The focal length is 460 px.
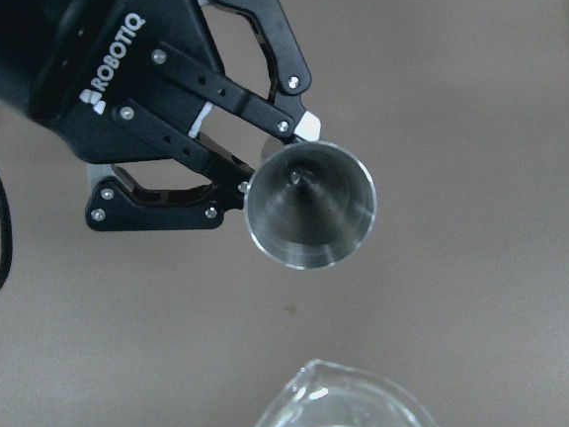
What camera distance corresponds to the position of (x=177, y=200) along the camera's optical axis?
0.21 metres

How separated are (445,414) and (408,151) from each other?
0.740 feet

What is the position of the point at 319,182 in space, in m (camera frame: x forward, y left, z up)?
(0.212, -0.016, 0.014)

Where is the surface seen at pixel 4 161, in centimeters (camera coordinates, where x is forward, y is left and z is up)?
(43.4, 26.2, 4.9)

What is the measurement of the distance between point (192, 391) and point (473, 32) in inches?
15.82

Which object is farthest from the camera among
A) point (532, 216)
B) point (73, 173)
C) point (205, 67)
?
point (73, 173)

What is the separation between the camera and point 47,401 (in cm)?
41.4

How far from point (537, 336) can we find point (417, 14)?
298 millimetres

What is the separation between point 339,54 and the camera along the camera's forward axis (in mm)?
409

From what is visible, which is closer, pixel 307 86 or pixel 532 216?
pixel 307 86

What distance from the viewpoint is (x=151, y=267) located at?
16.25 inches

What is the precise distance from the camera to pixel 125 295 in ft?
1.36

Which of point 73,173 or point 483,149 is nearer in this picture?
point 483,149

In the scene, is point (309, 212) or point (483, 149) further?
point (483, 149)

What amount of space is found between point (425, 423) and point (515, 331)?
4.26 inches

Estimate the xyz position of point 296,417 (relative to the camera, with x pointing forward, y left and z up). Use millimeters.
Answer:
(387, -11, -173)

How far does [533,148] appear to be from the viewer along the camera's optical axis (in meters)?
0.39

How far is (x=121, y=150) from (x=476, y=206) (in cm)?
30.4

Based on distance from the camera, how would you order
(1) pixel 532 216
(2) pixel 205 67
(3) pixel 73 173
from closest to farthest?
1. (2) pixel 205 67
2. (1) pixel 532 216
3. (3) pixel 73 173

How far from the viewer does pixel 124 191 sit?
0.20 m

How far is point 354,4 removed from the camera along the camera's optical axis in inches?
16.18

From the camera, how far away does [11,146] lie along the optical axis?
1.425 ft

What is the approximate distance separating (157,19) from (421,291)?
30.3 centimetres
